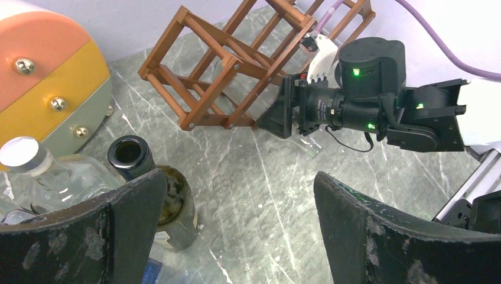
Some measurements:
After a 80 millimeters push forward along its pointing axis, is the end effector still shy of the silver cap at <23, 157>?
no
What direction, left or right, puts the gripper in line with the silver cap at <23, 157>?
left
